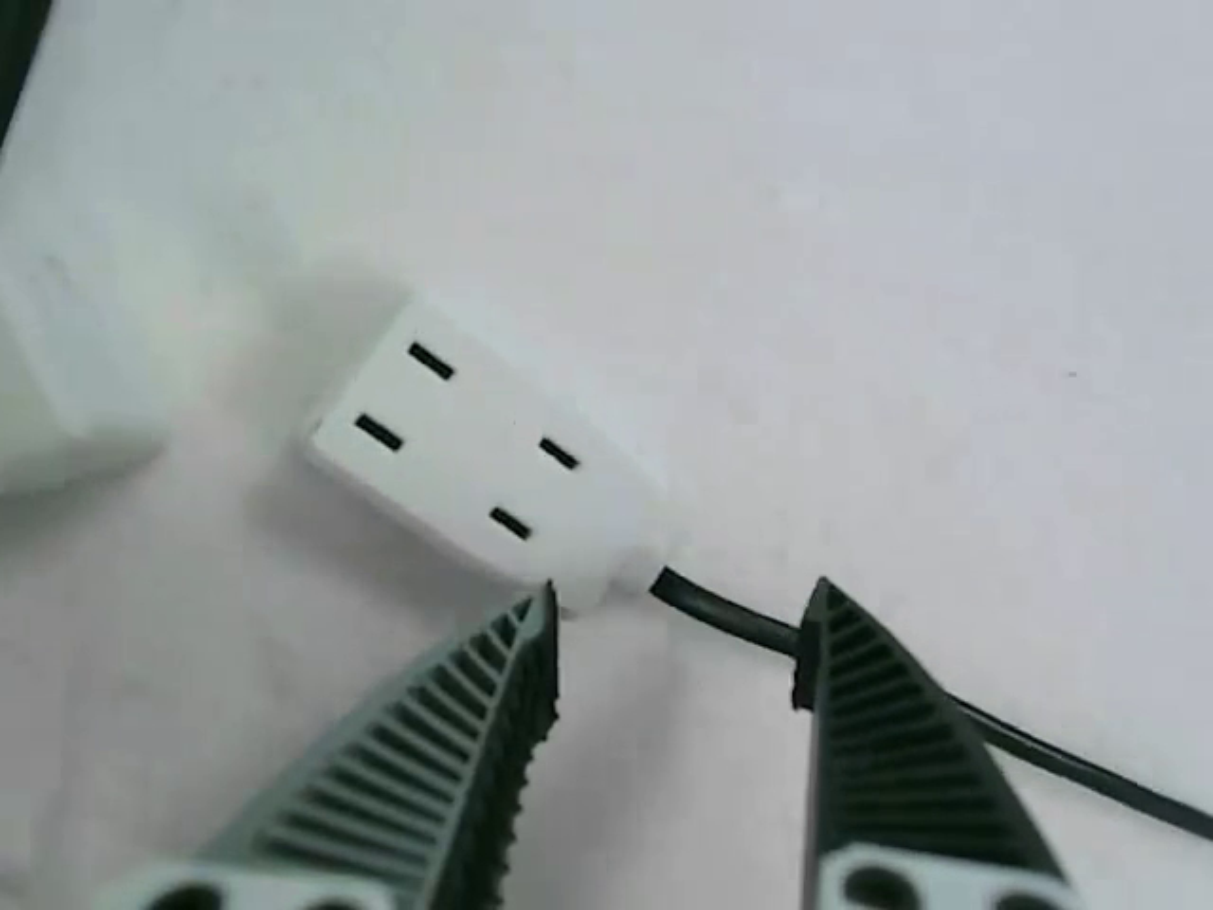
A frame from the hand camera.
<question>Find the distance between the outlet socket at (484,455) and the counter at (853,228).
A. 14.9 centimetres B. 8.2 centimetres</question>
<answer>B.</answer>
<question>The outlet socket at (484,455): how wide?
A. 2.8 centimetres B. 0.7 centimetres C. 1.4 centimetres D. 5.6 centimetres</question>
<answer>A.</answer>
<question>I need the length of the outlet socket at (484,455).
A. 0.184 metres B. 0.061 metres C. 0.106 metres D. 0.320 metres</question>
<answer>B.</answer>
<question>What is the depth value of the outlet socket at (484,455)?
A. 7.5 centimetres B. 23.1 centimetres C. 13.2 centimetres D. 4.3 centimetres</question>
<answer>C.</answer>
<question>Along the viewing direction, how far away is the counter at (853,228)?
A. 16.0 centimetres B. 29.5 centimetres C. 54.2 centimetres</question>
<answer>A.</answer>
